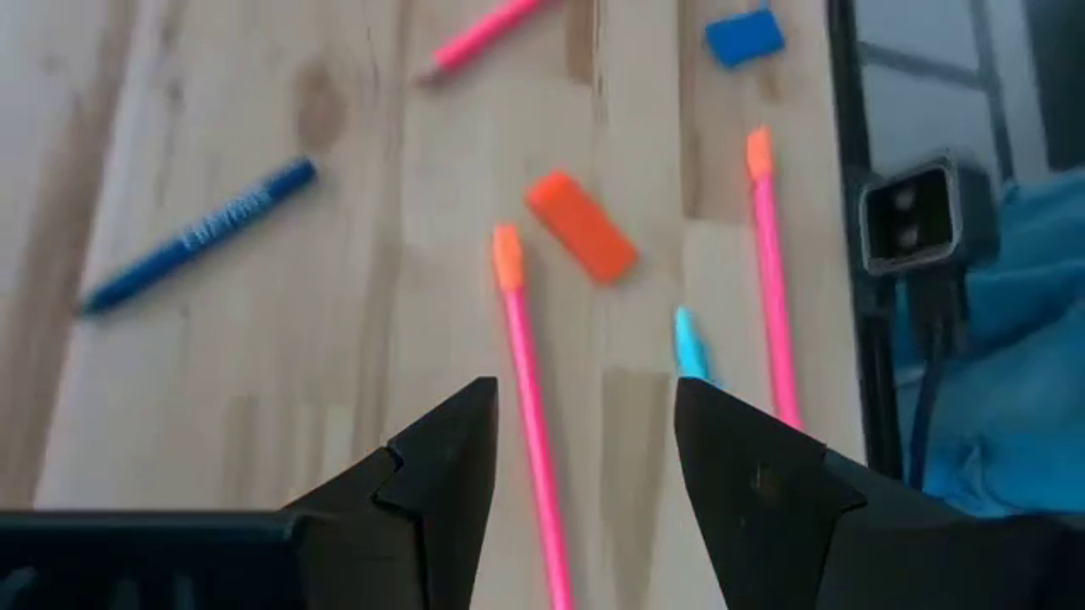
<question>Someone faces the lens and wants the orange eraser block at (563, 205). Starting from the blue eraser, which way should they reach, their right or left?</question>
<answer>right</answer>
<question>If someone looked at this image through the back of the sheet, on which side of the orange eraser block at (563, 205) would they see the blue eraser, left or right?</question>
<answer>left</answer>
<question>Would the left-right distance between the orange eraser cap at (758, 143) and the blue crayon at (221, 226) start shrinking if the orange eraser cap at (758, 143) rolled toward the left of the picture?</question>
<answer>yes</answer>
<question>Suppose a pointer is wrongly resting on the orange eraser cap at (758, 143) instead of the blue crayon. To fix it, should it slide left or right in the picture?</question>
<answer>left</answer>
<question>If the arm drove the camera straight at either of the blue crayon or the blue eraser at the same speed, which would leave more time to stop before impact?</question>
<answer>the blue eraser</answer>
